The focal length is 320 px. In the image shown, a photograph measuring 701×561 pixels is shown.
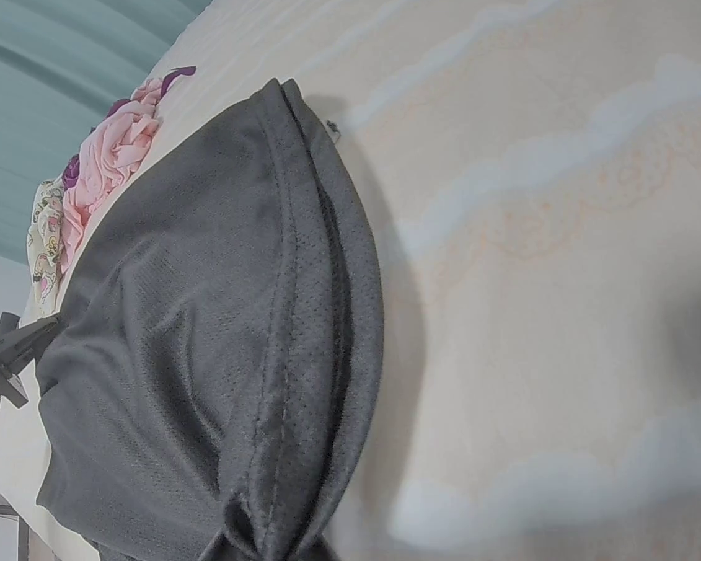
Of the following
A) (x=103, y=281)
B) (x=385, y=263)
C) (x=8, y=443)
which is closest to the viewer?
(x=385, y=263)

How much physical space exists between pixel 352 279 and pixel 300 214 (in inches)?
1.15

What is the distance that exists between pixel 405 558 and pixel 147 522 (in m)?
0.10

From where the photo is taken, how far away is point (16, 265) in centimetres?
173.7

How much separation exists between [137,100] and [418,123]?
1.767ft

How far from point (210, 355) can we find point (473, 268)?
8.7 centimetres

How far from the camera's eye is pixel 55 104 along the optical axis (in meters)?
1.12

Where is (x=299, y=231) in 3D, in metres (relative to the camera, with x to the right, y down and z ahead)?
(-0.016, -0.016, 0.102)

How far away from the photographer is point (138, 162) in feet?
1.19

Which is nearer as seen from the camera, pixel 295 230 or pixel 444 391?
pixel 444 391

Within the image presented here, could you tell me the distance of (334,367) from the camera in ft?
0.28

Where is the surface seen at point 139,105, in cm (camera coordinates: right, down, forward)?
(-31.1, -30.0, 42.2)

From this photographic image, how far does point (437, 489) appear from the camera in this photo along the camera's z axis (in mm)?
64

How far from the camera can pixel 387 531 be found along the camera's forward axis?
6.3 centimetres

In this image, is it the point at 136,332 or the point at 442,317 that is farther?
the point at 136,332

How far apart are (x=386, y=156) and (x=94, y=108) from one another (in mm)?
1890

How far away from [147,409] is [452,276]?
0.11 m

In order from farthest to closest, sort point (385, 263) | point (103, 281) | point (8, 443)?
point (8, 443), point (103, 281), point (385, 263)

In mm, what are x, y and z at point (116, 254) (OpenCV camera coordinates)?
(-145, -23, 170)

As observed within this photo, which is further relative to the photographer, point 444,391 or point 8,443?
point 8,443

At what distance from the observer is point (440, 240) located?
93 millimetres

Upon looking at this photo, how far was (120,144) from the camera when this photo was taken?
0.36m

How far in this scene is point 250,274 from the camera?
11.2cm
